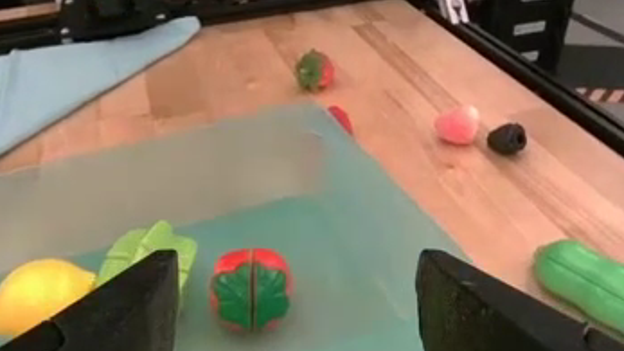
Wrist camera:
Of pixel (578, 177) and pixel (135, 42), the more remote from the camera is pixel (135, 42).
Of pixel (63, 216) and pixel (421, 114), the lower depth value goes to pixel (63, 216).
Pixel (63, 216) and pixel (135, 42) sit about 13.0 inches from each other.
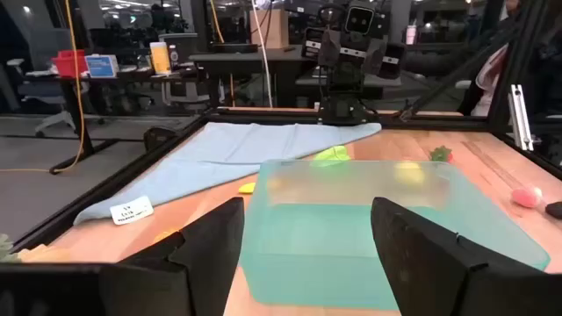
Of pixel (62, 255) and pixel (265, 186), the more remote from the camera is pixel (265, 186).
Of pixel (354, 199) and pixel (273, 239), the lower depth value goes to pixel (273, 239).
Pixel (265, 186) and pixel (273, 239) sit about 2.9 inches from each other.
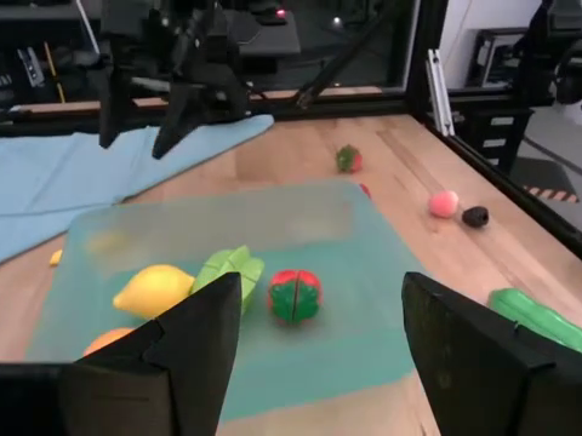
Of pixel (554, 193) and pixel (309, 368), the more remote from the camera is pixel (554, 193).
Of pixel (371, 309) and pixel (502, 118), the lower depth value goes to pixel (371, 309).
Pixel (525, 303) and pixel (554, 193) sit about 90.5 inches from each other.
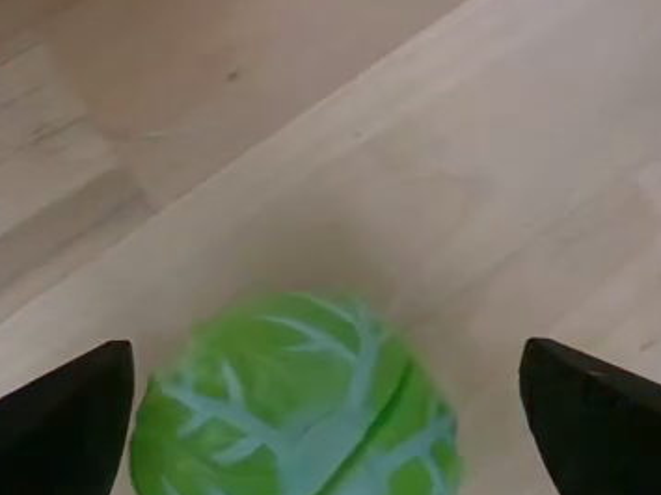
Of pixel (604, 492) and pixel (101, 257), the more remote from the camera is pixel (101, 257).
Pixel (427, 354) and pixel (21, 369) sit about 3.0 inches from each other.
